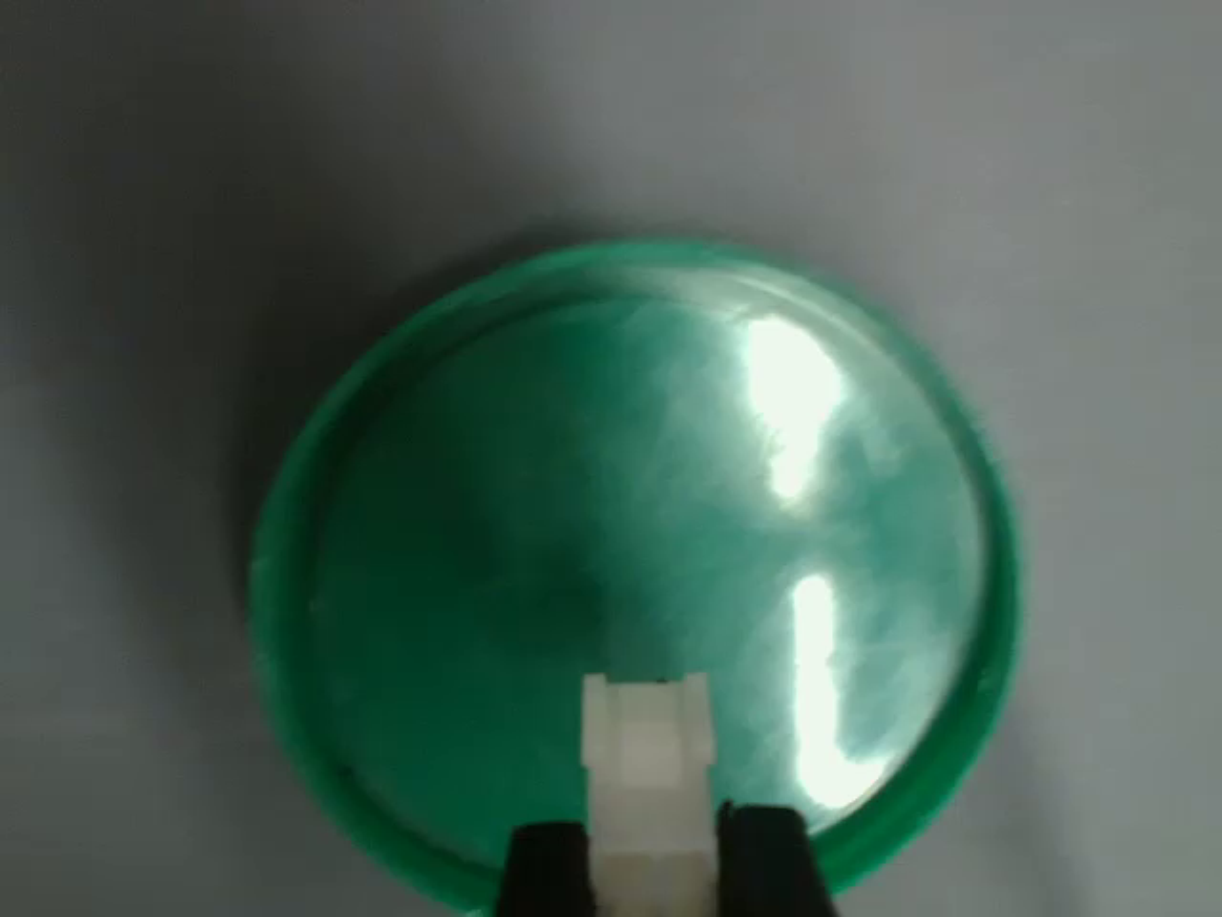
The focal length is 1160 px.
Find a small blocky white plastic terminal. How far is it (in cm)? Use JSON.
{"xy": [648, 774], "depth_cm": 10.1}
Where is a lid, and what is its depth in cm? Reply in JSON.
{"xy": [632, 574], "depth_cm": 14.2}
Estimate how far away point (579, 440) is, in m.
0.137
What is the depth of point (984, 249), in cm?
13.4
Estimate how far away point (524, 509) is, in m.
0.139
